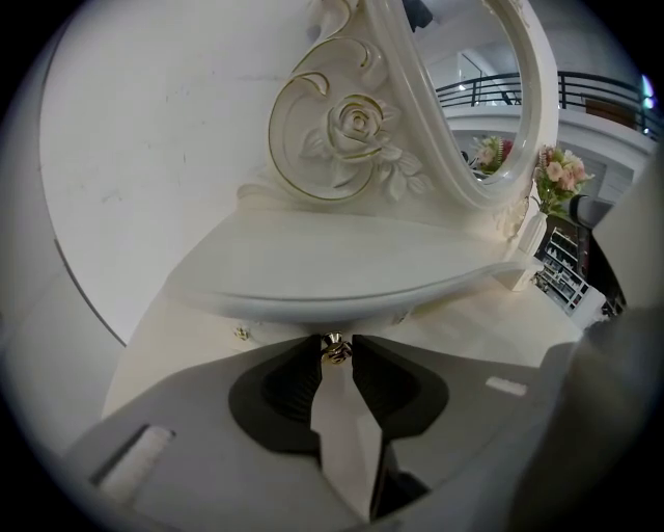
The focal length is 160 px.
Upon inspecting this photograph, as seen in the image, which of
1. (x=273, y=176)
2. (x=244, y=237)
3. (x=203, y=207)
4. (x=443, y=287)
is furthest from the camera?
(x=203, y=207)

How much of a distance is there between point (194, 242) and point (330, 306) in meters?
0.240

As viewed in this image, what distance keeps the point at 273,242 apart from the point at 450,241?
206 mm

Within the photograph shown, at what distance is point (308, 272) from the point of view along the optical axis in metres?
0.097

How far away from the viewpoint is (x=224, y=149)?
0.458 feet

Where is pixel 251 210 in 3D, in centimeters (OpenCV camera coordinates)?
(-9.1, -6.0, 15.7)

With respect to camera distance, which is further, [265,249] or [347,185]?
[347,185]

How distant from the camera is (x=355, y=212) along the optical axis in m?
0.189

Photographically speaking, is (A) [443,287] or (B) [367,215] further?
(B) [367,215]

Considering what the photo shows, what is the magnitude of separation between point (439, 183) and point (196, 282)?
27.6 cm

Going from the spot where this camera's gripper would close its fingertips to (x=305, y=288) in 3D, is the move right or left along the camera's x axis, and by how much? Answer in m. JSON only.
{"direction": "left", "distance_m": 0.021}

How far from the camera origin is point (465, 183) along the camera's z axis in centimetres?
17.6

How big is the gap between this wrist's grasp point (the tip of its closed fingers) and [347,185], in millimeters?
151

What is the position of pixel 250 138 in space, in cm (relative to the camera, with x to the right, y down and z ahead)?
(-9.7, -14.8, 14.1)

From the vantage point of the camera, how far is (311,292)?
7.3 cm

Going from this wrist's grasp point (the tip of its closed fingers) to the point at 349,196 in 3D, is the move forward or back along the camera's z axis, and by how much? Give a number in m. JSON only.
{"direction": "forward", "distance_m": 0.059}

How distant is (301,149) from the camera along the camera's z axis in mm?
132

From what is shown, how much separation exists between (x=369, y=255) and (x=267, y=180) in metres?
0.128

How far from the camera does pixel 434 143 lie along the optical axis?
14.0 cm

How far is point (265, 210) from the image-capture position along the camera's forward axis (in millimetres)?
161

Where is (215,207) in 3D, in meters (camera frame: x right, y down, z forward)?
(-0.158, -0.077, 0.173)

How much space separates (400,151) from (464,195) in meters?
0.130

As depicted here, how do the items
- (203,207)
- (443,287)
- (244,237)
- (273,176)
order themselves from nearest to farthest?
1. (443,287)
2. (244,237)
3. (273,176)
4. (203,207)

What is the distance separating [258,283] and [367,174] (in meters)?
0.159

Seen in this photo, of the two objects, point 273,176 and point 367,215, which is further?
point 367,215

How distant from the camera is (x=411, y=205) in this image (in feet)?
0.654

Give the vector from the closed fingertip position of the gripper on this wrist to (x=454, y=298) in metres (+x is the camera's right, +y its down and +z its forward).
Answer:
(0.196, 0.004, 0.112)
